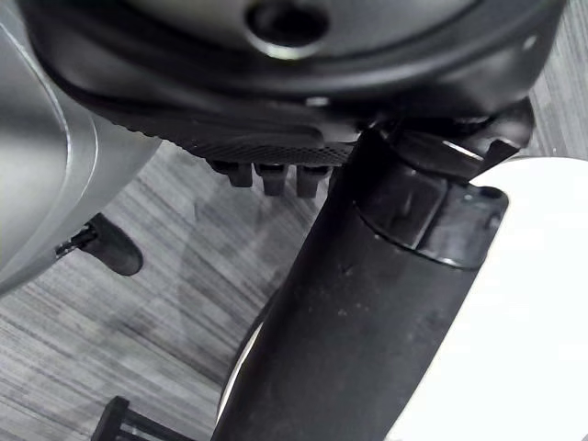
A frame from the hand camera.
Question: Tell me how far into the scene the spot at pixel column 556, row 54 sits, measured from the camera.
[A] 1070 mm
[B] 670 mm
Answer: B

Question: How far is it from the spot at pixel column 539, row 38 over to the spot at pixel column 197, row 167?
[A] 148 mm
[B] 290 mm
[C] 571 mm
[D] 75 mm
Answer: C

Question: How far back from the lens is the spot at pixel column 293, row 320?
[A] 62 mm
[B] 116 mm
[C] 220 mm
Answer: A

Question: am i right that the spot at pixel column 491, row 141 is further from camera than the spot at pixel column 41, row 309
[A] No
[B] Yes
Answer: A

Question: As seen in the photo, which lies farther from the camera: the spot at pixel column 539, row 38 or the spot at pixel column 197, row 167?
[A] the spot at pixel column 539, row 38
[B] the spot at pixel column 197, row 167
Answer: B

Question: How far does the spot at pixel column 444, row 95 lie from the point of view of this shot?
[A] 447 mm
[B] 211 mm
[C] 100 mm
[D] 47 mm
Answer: D

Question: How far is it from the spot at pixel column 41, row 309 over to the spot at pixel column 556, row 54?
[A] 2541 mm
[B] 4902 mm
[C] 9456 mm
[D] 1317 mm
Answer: D

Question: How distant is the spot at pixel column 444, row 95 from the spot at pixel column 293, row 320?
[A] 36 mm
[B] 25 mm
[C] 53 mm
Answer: C

